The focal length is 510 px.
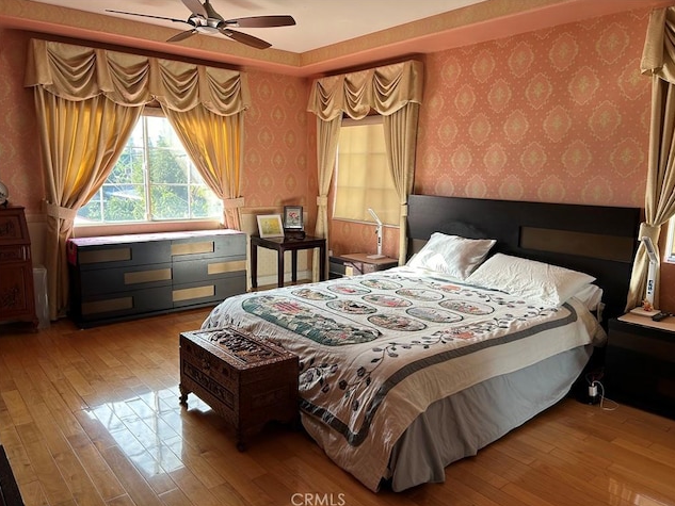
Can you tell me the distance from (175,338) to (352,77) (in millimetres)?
3099

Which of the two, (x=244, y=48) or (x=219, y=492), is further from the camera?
(x=244, y=48)

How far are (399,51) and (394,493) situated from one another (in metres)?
3.78

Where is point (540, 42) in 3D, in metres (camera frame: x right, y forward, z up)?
(1.52, 3.87, 1.59)

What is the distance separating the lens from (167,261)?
4.84m

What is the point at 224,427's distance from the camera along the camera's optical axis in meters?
2.84

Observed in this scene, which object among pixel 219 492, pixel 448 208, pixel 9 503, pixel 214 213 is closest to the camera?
pixel 9 503

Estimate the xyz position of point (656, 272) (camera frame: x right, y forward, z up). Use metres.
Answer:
(2.00, 3.22, -0.12)

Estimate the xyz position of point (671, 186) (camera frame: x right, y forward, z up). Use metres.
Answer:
(2.09, 3.22, 0.41)

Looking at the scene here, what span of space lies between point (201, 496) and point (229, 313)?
1.34 meters

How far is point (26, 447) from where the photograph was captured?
2.59m

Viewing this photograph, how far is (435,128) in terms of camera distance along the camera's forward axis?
4705mm

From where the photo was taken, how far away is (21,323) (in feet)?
14.5

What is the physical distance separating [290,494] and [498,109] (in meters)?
3.33

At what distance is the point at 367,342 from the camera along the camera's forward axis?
105 inches

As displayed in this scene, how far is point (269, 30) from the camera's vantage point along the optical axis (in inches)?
181

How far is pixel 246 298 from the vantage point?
353 centimetres

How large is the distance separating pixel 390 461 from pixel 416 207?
2.94 metres

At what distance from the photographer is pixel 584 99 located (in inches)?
144

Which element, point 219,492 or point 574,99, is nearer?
point 219,492

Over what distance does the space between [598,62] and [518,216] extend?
3.92 ft

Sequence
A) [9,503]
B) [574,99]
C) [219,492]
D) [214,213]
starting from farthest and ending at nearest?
[214,213], [574,99], [219,492], [9,503]
